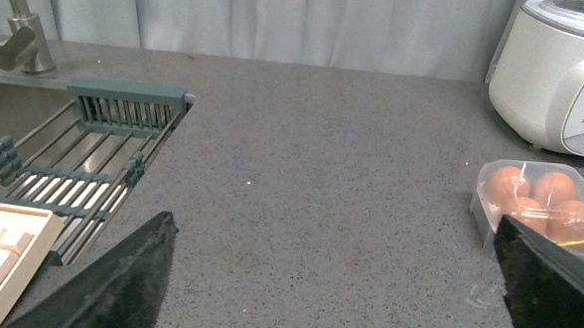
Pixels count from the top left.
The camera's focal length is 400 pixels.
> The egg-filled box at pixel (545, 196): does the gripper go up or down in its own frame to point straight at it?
down
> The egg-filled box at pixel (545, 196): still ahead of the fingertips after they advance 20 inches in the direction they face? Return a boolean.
false
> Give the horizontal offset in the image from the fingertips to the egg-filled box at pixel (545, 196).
9.2 inches right
